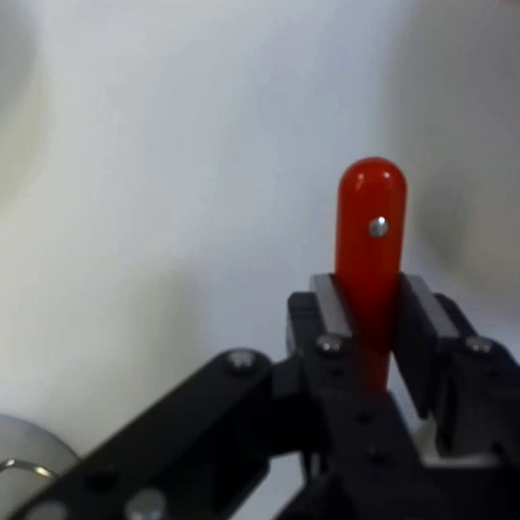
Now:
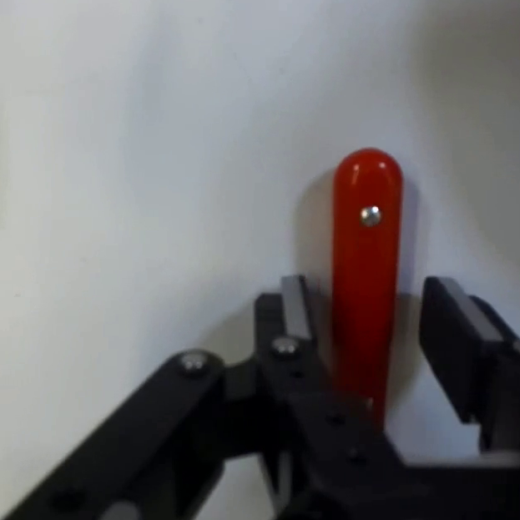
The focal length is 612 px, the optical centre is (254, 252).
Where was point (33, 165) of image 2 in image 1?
[75, 123]
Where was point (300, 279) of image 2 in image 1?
moved
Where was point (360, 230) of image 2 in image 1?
moved
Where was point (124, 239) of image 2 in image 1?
[138, 193]
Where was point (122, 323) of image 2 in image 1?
[127, 259]
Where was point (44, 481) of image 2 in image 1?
on the gripper
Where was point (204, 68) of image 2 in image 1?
[221, 67]
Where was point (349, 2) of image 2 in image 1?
[340, 33]
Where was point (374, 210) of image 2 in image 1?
moved
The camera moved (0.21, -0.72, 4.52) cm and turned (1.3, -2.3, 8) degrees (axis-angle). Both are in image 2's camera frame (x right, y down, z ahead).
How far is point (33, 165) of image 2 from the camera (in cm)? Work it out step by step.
Match in image 1: (75, 123)
Lens distortion: small
Without the rotation = (75, 123) rotated by (-1.3, 2.3, -8) degrees = (87, 163)
Shift in x = 87 - 33 = 54 px
Pixels from centre = 87 - 254 = -167 px
Depth = (focal length × move right - pixels from centre × move ahead) / shift = (612 × 0.21 - (-167) × 4.52) / 54 = (128.52 - (-754.84)) / 54 = 883.36 / 54 = 16.4 cm
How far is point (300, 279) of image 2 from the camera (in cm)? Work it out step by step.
Match in image 1: it moved, so can't triangulate
Depth ≈ 16.6 cm
